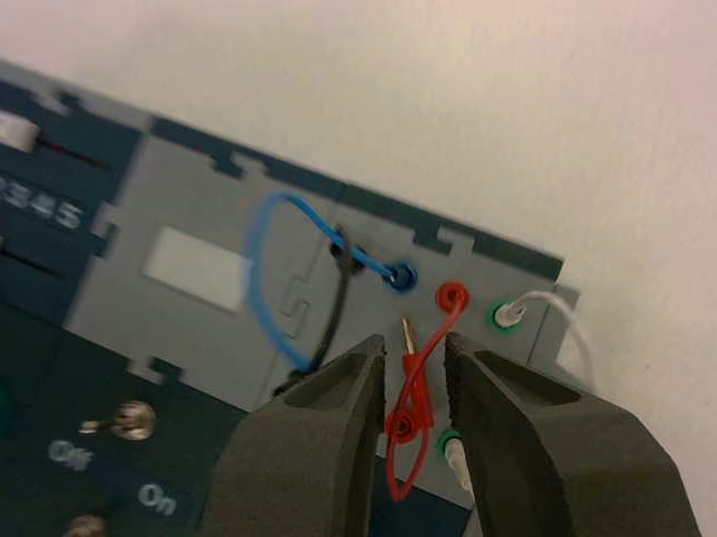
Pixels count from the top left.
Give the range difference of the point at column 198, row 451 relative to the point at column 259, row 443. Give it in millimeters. The point at column 198, row 451 is 134 mm farther back.
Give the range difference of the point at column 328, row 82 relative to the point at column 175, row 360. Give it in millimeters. The point at column 328, row 82 is 94 mm farther back.
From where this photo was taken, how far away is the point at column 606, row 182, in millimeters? It's roughly 275 mm from the lens.
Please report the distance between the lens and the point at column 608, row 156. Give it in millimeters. 276 mm.
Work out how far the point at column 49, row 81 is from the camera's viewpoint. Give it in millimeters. 242 mm or so.
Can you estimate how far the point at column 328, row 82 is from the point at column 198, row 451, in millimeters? 230 mm or so.
